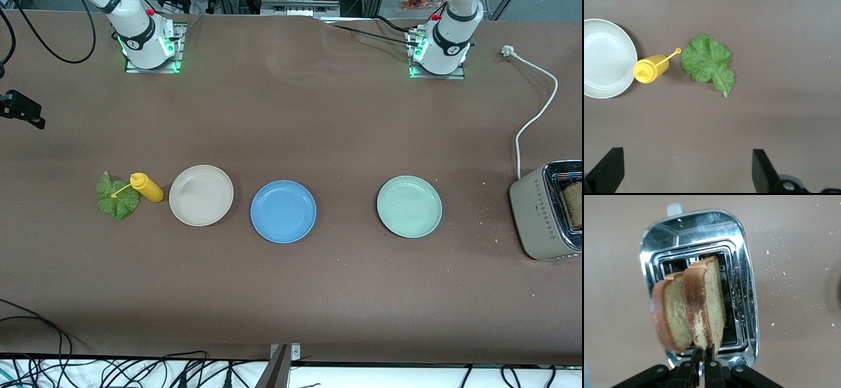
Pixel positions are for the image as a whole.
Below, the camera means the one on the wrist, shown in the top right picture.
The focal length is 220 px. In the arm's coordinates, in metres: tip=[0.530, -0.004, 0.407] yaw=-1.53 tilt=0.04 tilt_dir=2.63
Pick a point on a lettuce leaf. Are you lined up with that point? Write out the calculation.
Lettuce leaf: at (707, 63)
Spot straight below the gripper: (702, 74)
Offset right in the image ≈ 0.014 m
Offset up in the image ≈ 0.026 m
Image right, in the arm's axes = (cos(yaw), sin(yaw)) = (cos(-1.53), sin(-1.53)) = (0.041, -0.999)
Image up, in the arm's axes = (-sin(yaw), cos(yaw)) = (0.999, 0.041)
Move = offset right × image right + offset up × image up = 0.014 × (0.041, -0.999) + 0.026 × (0.999, 0.041) = (0.027, -0.013) m
Target = tip + move = (0.530, -0.004) + (0.027, -0.013) = (0.557, -0.017) m
Distance to move = √(0.027² + (-0.013)²) = 0.030 m
Lined up (within 0.02 m)? 0.030 ≥ 0.02, so no
